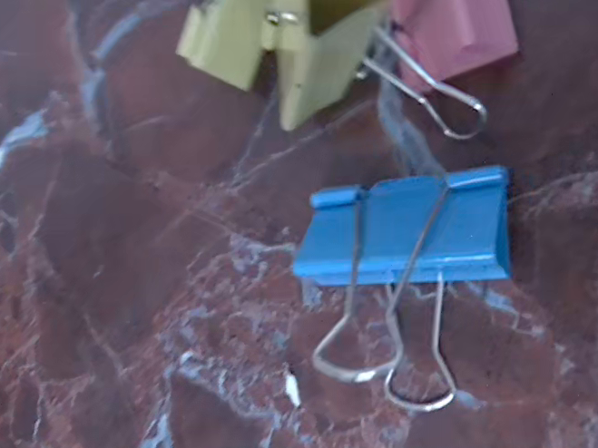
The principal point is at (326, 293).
Q: Determine the 3D coordinates of the blue clip in the camera frame, defined as x right, y down, z forward, and express them in centimeters.
A: [3.4, -1.2, 14.0]
